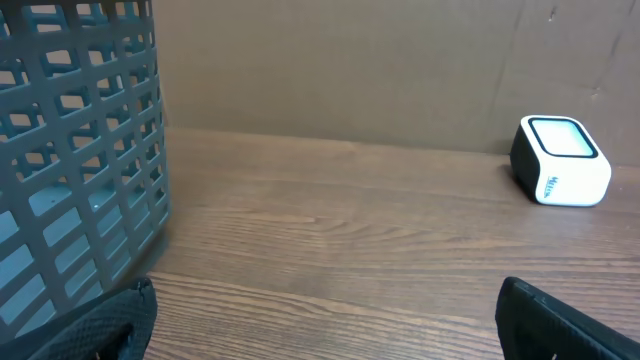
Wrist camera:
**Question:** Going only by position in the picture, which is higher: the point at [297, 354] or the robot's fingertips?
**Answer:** the robot's fingertips

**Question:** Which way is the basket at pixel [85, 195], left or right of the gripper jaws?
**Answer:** left

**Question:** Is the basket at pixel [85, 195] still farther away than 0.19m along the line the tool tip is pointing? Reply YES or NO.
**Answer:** NO

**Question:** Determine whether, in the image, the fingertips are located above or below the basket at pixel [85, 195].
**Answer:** below

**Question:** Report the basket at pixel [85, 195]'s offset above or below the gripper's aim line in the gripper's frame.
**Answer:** down: 0.030m

